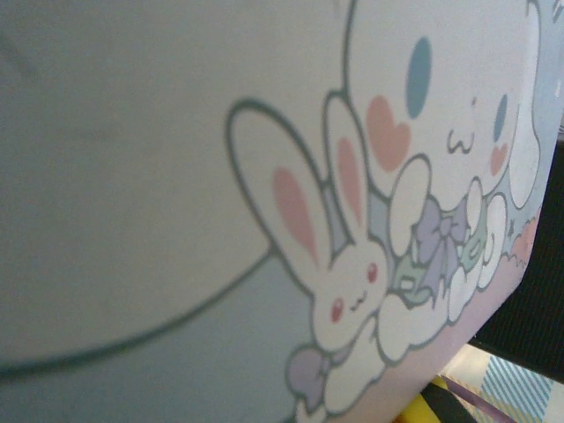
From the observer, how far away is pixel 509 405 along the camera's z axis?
0.562m

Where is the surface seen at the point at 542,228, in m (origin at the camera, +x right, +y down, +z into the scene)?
(0.344, 0.021, 0.444)

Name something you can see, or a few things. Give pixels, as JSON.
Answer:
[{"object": "tin", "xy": [352, 265]}]

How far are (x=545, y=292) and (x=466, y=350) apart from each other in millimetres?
240

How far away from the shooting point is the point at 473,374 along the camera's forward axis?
1.971ft

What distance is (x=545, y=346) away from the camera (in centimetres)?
41.8

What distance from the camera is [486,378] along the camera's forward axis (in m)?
0.590

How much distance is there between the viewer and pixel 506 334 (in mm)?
444

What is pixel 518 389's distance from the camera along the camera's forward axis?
56.2cm

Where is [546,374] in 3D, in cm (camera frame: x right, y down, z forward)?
(32.6, 19.5, 41.4)

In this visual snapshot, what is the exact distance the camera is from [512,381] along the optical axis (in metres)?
0.569

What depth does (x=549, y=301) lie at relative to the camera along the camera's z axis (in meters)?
0.424

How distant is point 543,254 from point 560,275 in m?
0.030
